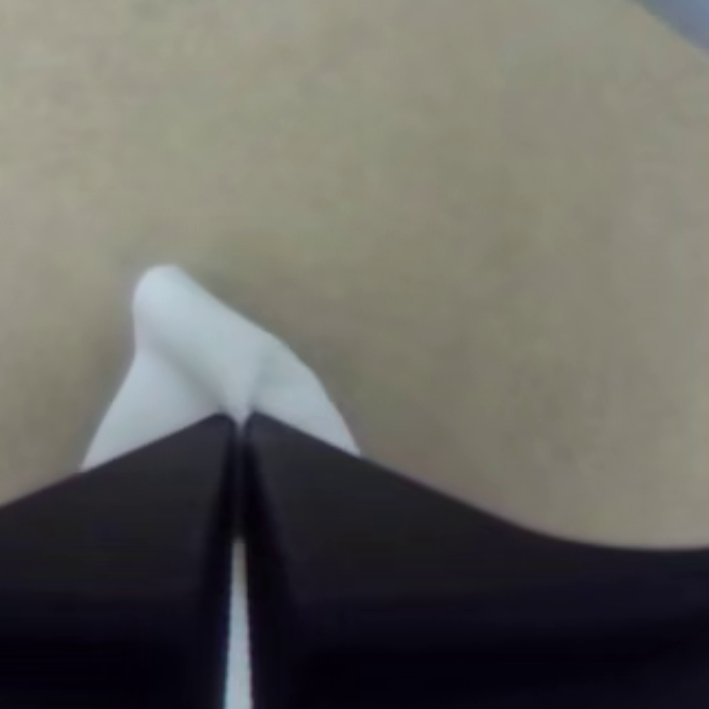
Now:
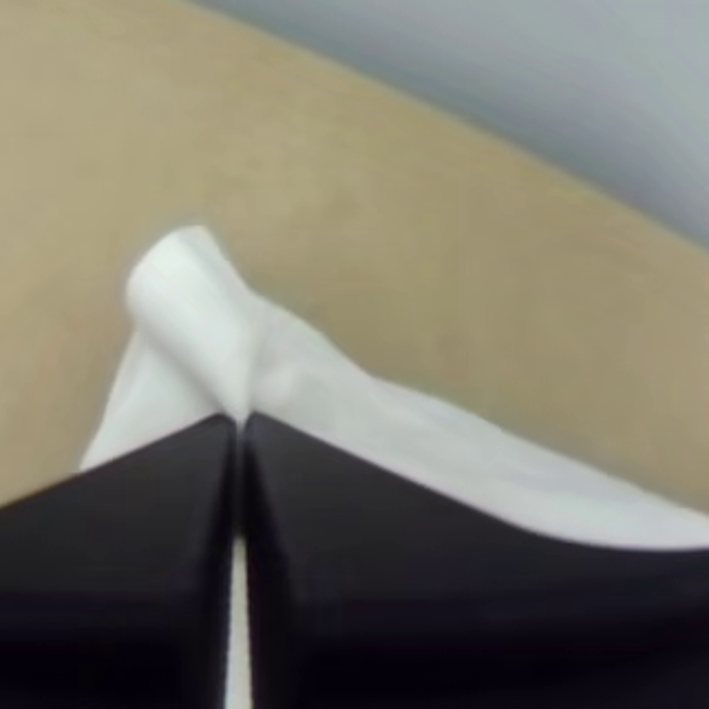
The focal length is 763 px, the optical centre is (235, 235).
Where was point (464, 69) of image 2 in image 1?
out of view
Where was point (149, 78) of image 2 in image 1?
out of view
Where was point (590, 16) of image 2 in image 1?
out of view
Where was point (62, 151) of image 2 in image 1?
out of view
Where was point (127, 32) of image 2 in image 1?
out of view
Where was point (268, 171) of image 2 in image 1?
out of view
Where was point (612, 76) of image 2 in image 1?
out of view
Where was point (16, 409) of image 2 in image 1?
out of view
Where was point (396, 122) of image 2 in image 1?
out of view
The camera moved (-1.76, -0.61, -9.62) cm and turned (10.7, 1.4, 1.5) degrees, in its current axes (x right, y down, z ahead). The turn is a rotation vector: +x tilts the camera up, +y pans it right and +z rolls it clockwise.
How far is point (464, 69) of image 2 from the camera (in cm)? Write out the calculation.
Same point in image 1: out of view, so can't triangulate
Depth by eye: about 32.2 cm
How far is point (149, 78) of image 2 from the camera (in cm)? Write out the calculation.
Same point in image 1: out of view, so can't triangulate
Depth by eye: about 28.8 cm
